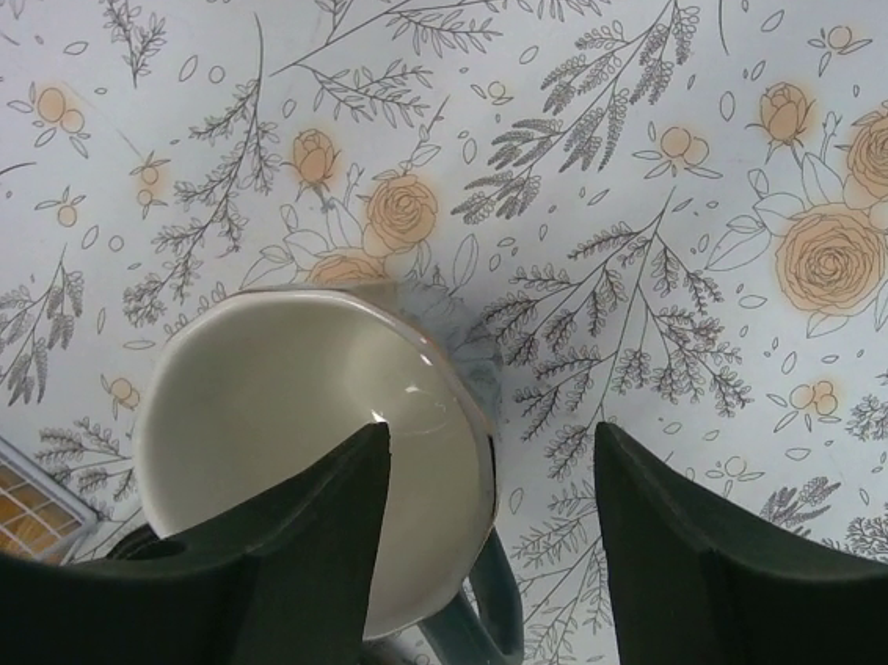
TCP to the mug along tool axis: 2.1 centimetres
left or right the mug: left
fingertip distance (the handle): 5.3 centimetres
